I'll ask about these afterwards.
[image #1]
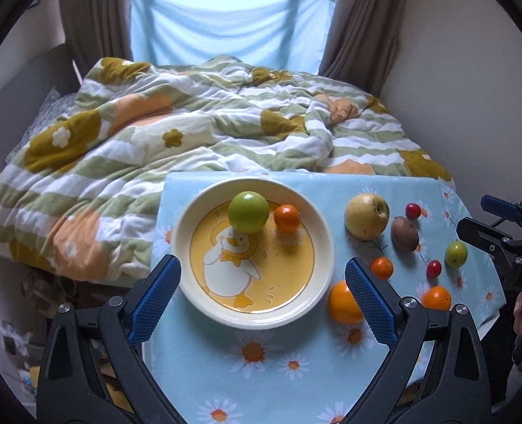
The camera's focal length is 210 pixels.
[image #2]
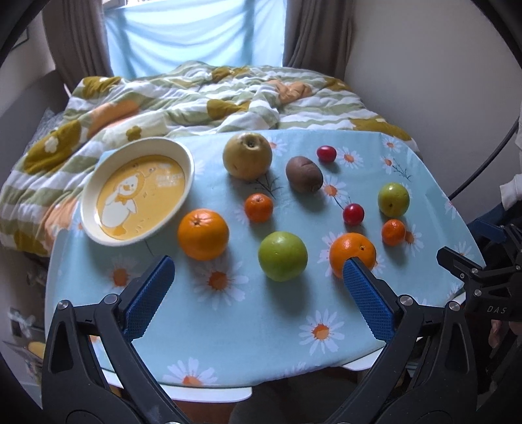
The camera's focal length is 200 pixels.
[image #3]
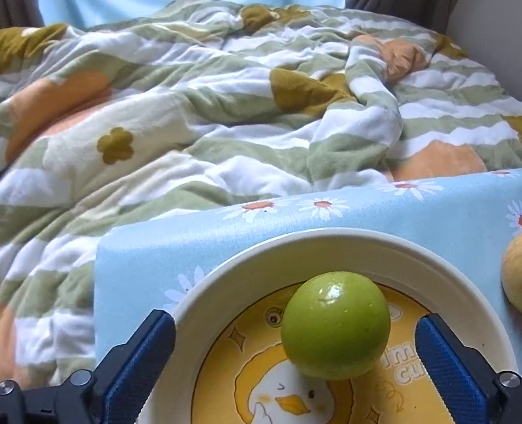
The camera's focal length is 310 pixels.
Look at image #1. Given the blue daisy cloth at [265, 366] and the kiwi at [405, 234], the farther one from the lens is the kiwi.
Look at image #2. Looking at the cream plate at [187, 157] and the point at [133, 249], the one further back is the cream plate at [187, 157].
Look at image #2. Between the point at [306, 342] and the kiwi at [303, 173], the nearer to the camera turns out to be the point at [306, 342].
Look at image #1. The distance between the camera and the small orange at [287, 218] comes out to 26.6 centimetres.
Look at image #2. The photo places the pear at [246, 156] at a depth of 26.1 centimetres.
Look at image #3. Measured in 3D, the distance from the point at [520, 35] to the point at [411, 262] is 114.3 centimetres.
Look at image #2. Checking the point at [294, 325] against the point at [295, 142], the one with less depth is the point at [294, 325].
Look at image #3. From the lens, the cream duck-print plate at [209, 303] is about 14.7 centimetres away.
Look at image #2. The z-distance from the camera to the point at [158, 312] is 18.2 centimetres.
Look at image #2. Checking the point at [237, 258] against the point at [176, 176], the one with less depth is the point at [237, 258].
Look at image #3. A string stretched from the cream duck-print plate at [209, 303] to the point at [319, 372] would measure 6.3 centimetres.
